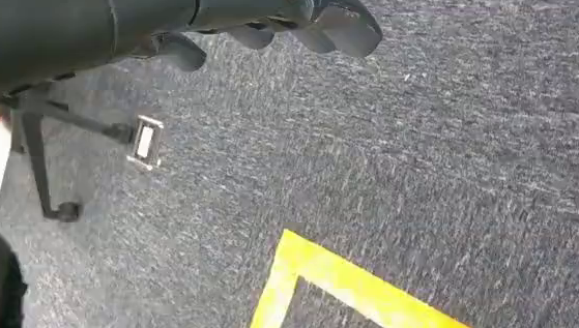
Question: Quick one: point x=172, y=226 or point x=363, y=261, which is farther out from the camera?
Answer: point x=172, y=226

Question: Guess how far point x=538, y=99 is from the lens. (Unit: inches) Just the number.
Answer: 19.3

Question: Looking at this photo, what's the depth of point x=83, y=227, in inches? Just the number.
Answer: 42.5

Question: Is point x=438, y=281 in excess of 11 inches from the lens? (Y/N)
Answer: Y

